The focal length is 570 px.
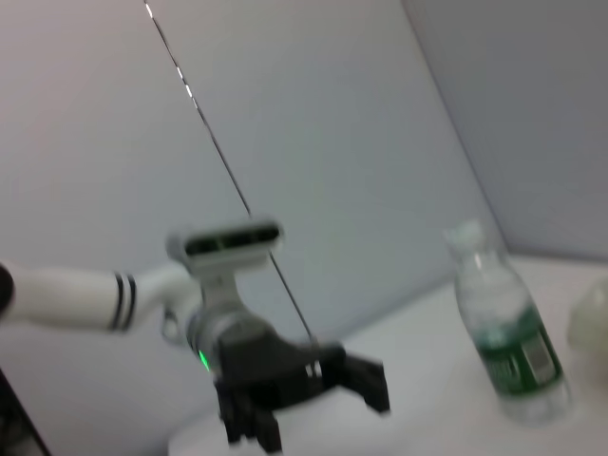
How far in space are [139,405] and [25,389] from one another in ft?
0.492

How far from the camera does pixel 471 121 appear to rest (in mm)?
886

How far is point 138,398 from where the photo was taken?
818 mm

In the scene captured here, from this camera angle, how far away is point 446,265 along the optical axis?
3.116 feet

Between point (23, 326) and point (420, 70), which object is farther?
point (420, 70)

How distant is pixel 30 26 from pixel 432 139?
60.7cm

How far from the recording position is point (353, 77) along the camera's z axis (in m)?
0.897

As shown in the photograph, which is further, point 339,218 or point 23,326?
point 339,218

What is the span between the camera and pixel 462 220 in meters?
0.952

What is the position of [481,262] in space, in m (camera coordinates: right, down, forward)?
(0.139, 0.027, 0.470)

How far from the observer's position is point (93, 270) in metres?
0.804

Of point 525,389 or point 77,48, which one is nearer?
point 525,389

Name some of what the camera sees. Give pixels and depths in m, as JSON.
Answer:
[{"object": "desk", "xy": [418, 389], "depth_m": 0.623}]

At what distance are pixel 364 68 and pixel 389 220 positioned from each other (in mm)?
242

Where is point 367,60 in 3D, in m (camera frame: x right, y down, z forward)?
(0.089, -0.264, 0.901)

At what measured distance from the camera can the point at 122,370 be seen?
810 millimetres

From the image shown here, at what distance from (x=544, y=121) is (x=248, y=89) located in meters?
0.414

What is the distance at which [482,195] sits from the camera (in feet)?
3.141
